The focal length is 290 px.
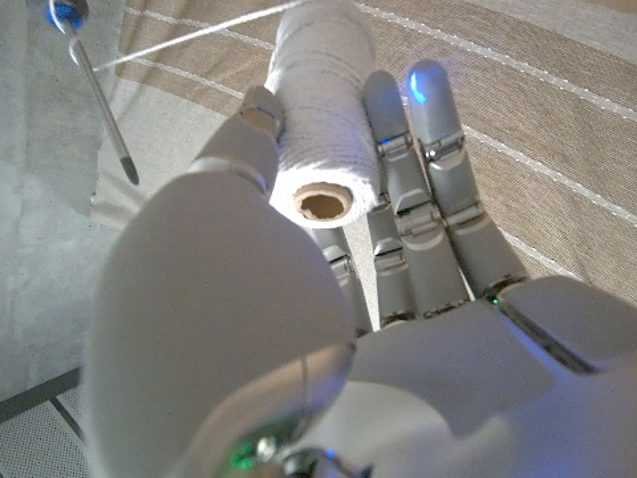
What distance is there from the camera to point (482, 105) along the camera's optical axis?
1.542 feet

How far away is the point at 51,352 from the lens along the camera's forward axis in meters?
1.215

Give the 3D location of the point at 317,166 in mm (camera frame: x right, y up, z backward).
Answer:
(0, 22, -101)

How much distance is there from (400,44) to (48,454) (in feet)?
5.086

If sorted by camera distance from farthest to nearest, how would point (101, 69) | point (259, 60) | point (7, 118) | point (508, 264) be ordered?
point (101, 69)
point (7, 118)
point (259, 60)
point (508, 264)

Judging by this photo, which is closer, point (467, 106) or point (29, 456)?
point (467, 106)

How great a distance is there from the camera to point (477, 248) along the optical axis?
0.318 feet

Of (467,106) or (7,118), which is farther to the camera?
(7,118)

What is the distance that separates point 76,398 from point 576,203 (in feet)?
5.575

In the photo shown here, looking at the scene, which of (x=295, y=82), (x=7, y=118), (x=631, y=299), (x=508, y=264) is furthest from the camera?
(x=7, y=118)

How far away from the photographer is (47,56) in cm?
83.5

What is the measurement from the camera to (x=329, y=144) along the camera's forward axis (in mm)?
102

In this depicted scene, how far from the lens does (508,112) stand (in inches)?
17.84

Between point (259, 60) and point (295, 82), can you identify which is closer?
point (295, 82)

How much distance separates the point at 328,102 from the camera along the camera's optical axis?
110 mm

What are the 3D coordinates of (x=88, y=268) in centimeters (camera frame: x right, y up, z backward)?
(-85.8, -10.6, -117.9)

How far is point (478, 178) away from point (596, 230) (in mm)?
181

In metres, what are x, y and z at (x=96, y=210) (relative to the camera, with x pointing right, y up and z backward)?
(-0.752, 0.087, -1.074)

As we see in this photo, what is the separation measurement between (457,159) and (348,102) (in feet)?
0.149

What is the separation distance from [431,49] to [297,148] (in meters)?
0.519

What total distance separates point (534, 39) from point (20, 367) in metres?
1.717

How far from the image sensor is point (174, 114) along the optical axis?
81.7 centimetres

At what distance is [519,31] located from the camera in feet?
1.441
